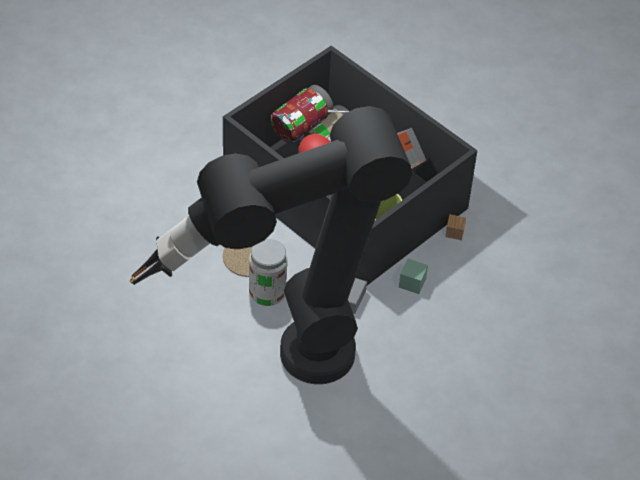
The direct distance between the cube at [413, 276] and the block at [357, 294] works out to 0.11 m.
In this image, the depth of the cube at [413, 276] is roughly 3.20 m.
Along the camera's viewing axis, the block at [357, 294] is 3.18 m out.
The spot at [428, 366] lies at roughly 3.12 m from the camera.
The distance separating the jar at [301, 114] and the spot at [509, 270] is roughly 0.51 m.
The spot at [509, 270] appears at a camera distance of 3.28 m.
